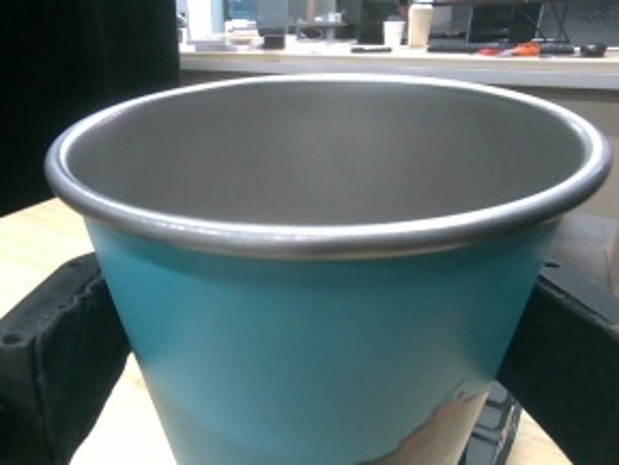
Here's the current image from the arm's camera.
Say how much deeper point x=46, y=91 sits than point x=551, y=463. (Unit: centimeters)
It's 96.9 cm deeper.

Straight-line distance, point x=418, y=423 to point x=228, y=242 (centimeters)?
It comes to 4.0 cm.

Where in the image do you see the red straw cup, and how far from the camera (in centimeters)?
I'd need a view that shows the red straw cup, and this one doesn't.

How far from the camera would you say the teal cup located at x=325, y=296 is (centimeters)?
The teal cup located at x=325, y=296 sits about 5.1 cm away.

